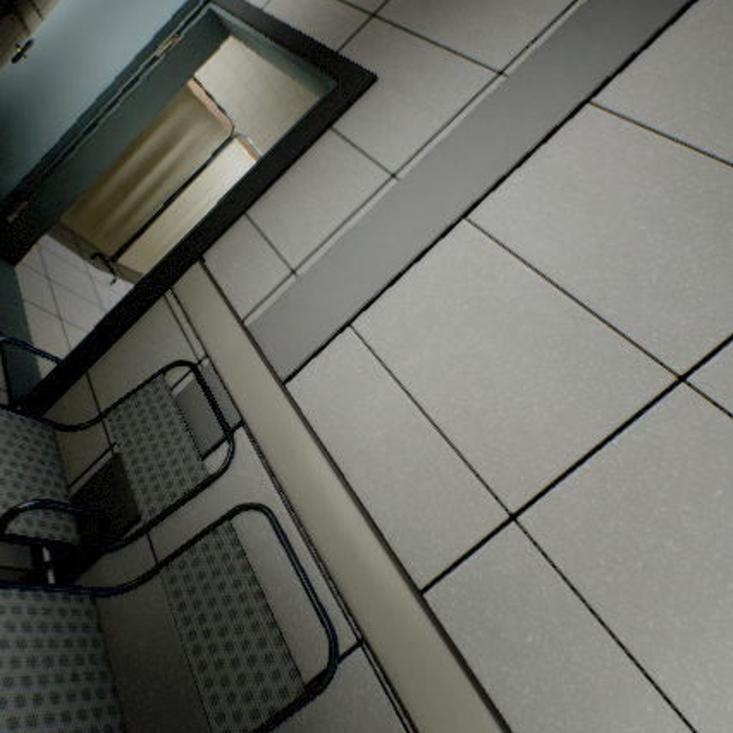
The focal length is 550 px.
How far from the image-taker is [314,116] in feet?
7.32

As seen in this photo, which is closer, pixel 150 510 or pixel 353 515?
pixel 353 515

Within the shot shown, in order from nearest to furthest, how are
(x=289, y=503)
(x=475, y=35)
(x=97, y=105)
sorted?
1. (x=289, y=503)
2. (x=475, y=35)
3. (x=97, y=105)

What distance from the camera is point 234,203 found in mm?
2245

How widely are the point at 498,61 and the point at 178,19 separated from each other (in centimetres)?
220

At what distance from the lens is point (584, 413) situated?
1364 mm

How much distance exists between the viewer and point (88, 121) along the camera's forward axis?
319cm

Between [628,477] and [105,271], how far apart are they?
15.8 feet

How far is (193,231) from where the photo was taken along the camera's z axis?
2.30 m

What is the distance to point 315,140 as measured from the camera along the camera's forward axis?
2.18m

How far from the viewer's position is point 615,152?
5.23ft

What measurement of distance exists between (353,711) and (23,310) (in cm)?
295

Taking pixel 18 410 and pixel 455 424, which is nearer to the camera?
pixel 455 424

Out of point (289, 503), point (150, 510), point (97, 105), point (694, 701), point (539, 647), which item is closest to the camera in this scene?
point (694, 701)

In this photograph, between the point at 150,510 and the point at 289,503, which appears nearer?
the point at 289,503

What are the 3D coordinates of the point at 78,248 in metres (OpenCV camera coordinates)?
(-2.61, -1.07, 4.72)

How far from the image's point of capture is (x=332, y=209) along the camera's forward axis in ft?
6.60

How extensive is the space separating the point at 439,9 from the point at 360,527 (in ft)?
6.53

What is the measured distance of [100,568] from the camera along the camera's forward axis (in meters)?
1.84

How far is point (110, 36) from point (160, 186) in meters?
1.38

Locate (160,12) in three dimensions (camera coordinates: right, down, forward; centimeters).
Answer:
(-124, -213, 315)

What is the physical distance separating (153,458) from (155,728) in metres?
0.77

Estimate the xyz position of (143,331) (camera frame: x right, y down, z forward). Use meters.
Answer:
(-0.95, -0.15, 2.24)
